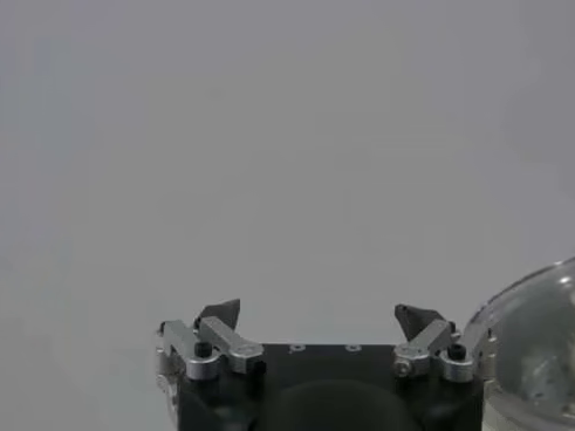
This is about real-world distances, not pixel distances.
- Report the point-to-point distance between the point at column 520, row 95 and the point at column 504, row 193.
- About 160 mm
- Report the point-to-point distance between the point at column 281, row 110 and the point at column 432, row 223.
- About 290 mm
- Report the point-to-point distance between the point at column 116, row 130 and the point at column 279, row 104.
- About 251 mm
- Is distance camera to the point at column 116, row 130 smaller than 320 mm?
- No
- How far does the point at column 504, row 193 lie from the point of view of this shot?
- About 586 mm
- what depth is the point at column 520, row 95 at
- About 596 mm
